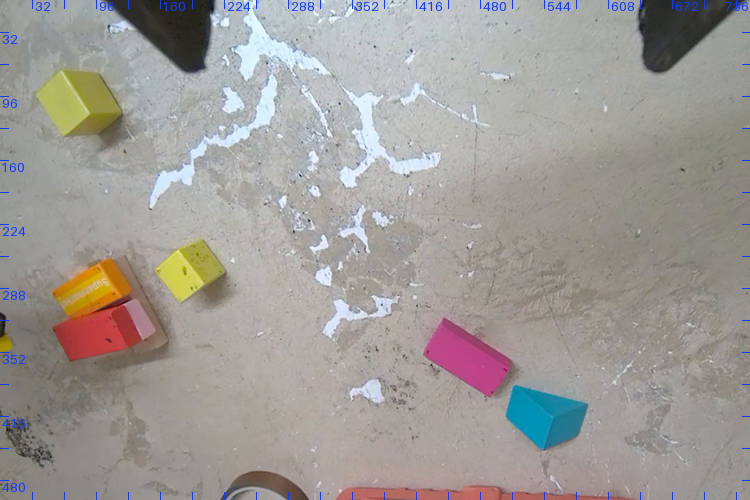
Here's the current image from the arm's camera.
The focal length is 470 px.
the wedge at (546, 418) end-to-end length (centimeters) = 5.6
